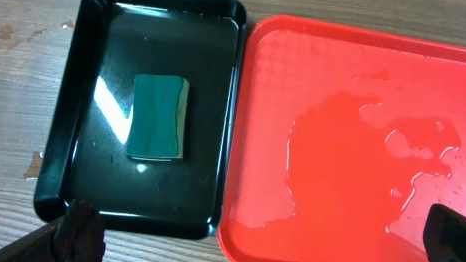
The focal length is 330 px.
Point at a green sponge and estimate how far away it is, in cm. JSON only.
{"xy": [155, 138], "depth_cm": 34.9}
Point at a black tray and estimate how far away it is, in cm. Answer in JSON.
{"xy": [153, 30], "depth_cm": 39.8}
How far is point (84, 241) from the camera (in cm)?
8.6
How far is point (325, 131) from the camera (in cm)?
39.5
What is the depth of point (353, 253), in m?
0.37
